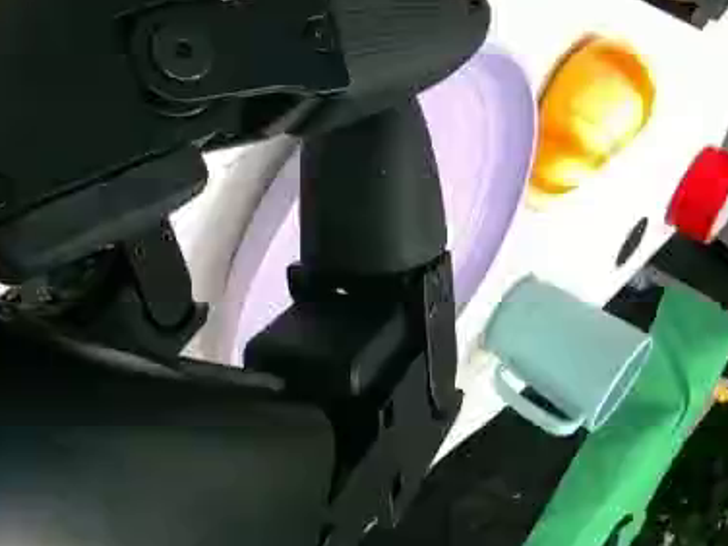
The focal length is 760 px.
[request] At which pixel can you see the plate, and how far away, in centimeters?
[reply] (x=498, y=153), 38 cm
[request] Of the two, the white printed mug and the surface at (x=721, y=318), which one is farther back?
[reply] can't see any white printed mug
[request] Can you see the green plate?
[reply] no
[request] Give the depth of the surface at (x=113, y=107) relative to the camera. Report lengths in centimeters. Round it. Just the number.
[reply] 7
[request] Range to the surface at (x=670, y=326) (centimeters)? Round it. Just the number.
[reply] 115
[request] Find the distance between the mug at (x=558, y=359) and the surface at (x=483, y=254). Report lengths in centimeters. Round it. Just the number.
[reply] 15
